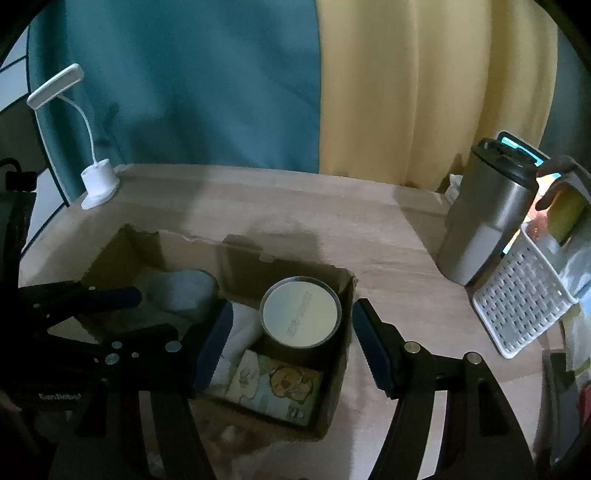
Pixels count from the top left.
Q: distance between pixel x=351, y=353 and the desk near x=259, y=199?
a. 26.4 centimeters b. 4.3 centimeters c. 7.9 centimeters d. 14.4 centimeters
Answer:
a. 26.4 centimeters
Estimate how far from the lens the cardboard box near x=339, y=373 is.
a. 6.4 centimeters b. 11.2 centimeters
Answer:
b. 11.2 centimeters
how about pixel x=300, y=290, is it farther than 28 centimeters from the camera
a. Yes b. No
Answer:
b. No
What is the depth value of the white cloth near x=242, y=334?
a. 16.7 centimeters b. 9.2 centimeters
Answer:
a. 16.7 centimeters
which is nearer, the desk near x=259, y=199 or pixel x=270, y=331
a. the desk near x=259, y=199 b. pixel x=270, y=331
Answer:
b. pixel x=270, y=331
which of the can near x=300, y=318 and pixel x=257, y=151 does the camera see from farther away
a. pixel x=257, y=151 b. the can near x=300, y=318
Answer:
a. pixel x=257, y=151
